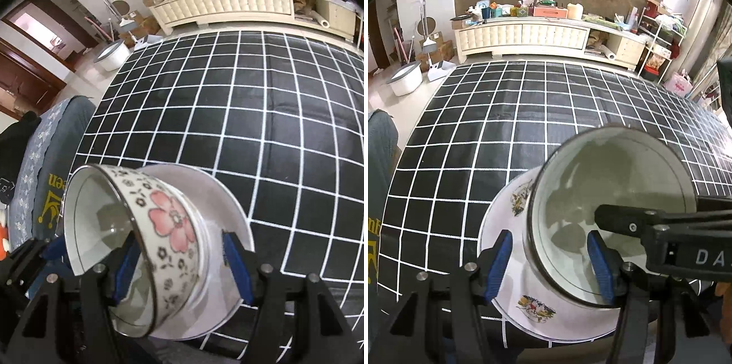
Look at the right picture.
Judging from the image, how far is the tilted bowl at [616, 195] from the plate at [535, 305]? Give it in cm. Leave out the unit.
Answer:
12
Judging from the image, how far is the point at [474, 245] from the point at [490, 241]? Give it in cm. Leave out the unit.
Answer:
6
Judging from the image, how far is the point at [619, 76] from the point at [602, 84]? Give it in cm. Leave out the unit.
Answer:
11
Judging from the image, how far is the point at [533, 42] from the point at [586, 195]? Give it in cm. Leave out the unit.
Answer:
157
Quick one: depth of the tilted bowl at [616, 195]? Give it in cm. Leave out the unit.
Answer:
13
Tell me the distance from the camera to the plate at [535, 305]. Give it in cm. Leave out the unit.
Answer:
12
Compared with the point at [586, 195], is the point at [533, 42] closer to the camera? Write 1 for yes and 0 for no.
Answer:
0
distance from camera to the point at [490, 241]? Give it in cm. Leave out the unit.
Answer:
13
